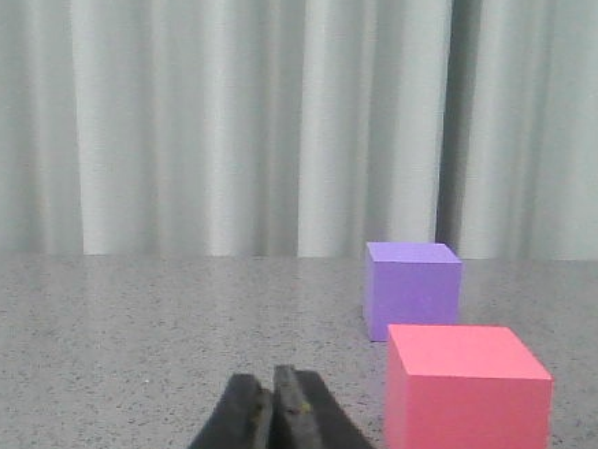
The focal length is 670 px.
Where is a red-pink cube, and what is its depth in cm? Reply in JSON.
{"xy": [468, 393], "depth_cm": 27.8}
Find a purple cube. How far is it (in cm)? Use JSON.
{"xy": [413, 279], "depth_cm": 46.5}
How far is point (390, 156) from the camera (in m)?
0.703
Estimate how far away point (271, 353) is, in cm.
45.1
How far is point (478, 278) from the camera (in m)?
0.635
